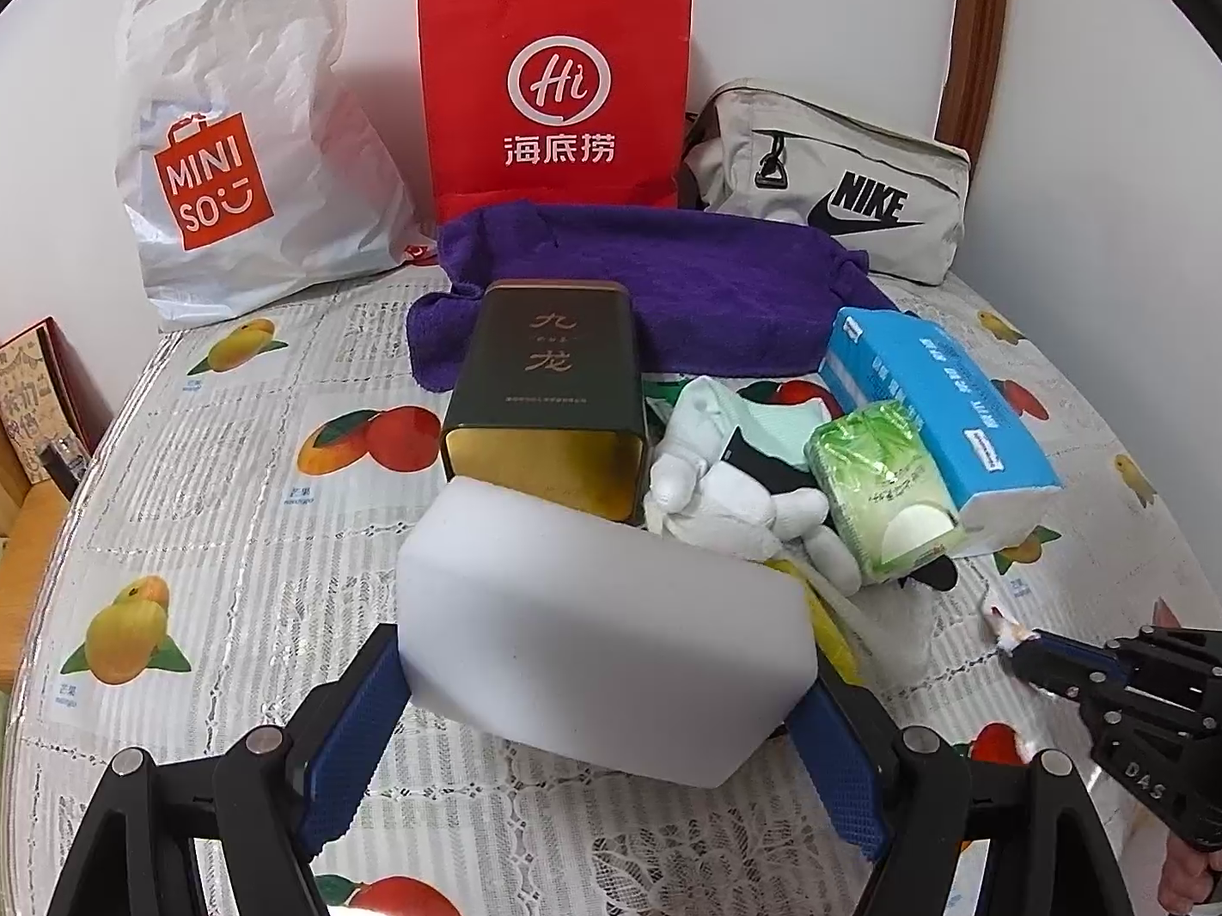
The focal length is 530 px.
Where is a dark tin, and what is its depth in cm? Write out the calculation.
Pixel: (548, 376)
Edge pixels: (454, 386), (642, 405)
Size in pixels = √((642 - 454)² + (405 - 386)²) = 189 px
True size ≈ 7.6 cm
Depth = focal length · true size / size in pixels = 530 · 7.6 / 189 = 21.3 cm
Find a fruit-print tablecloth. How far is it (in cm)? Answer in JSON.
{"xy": [213, 497], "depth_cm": 23.7}
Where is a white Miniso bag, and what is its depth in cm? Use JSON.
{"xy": [239, 153], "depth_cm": 24.6}
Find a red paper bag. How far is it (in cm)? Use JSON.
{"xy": [557, 84], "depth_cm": 34.1}
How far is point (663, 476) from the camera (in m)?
0.203
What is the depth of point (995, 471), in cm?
19.8
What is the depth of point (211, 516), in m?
0.229
